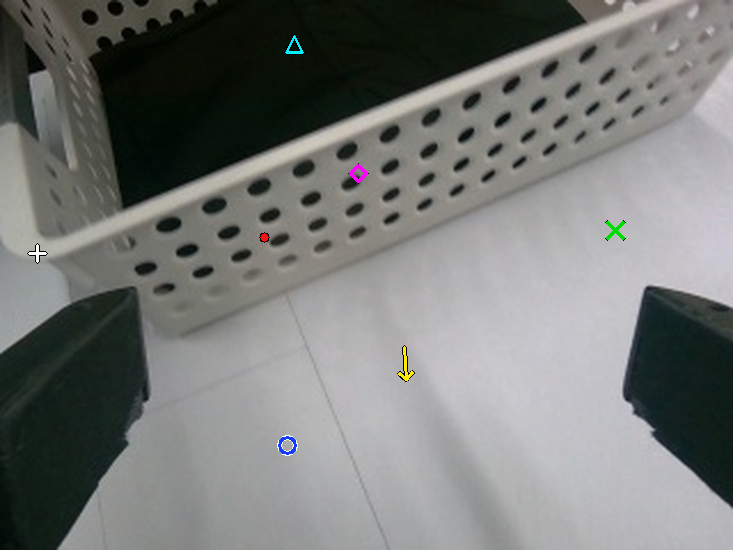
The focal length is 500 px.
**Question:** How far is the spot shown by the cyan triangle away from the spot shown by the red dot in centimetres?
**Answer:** 15.4

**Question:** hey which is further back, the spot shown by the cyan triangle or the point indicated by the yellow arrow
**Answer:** spot shown by the cyan triangle

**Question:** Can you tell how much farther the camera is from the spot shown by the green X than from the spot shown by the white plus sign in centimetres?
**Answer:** 9.2

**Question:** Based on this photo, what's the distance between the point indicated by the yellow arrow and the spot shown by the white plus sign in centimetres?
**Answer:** 13.1

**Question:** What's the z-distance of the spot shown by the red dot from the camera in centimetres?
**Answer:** 17.5

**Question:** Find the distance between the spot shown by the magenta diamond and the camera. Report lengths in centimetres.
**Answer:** 16.7

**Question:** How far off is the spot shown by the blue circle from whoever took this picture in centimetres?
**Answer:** 18.2

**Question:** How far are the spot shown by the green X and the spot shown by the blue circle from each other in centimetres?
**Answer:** 16.5

